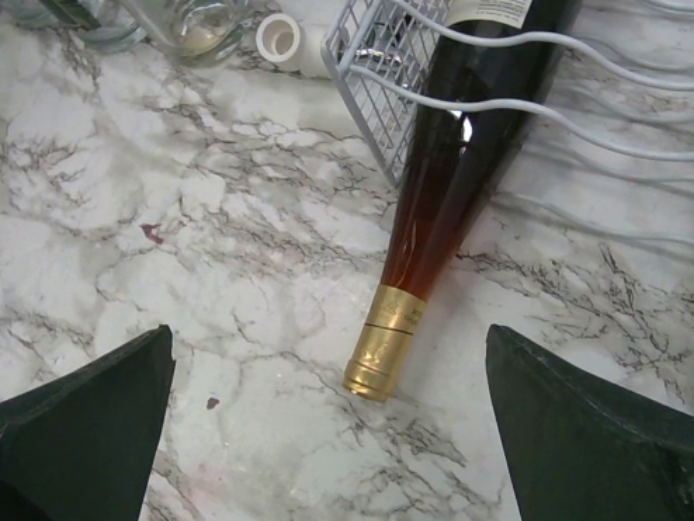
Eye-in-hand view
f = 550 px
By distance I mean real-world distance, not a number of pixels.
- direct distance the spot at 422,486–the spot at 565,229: 17.9 centimeters
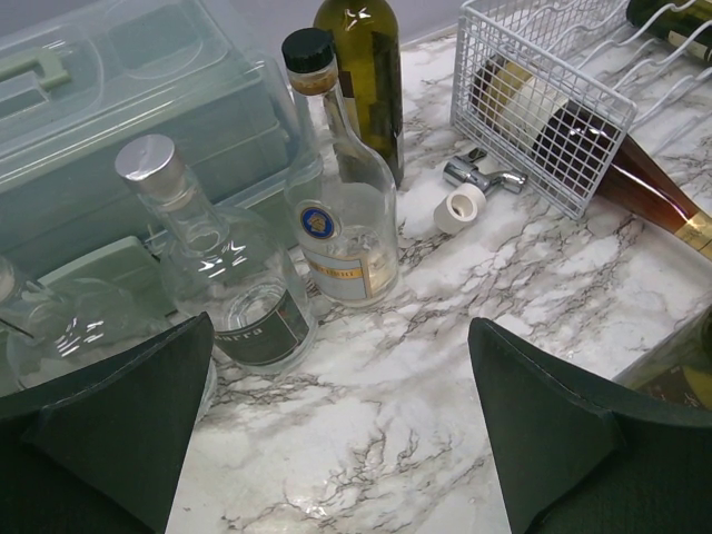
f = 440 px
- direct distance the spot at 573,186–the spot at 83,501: 46.6 centimeters
